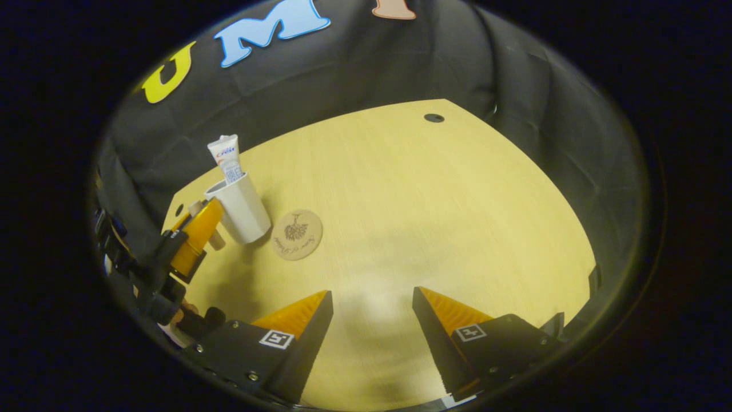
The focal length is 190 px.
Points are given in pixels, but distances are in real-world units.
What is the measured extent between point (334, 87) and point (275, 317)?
0.565 meters

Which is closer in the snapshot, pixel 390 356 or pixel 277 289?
pixel 390 356

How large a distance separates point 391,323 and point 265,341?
0.165 metres

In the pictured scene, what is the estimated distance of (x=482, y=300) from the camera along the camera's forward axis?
178 mm

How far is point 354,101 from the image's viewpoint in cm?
43.3

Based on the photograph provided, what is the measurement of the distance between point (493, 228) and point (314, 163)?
0.354 meters

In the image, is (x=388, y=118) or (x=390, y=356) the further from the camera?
(x=388, y=118)

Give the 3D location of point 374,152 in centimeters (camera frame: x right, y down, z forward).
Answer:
(2.6, -15.9, 34.5)

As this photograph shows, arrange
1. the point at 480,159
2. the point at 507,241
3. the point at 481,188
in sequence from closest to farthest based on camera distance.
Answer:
the point at 507,241 < the point at 481,188 < the point at 480,159

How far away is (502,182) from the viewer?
255mm

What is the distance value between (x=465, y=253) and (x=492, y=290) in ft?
0.229

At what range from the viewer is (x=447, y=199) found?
0.261 metres

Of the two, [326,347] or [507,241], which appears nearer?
[326,347]

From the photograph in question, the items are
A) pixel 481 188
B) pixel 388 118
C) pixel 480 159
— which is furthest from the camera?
pixel 388 118

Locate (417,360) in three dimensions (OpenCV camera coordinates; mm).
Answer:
(65, 181, 155)

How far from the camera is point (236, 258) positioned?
27.9 centimetres

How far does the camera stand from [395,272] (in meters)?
0.223

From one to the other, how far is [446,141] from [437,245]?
0.849 ft

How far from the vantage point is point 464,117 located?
0.375 m

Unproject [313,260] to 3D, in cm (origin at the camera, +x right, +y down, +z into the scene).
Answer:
(-6.7, 5.8, 25.3)

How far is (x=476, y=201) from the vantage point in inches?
9.82

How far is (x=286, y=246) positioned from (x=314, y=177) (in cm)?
15.7

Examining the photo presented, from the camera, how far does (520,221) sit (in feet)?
0.705
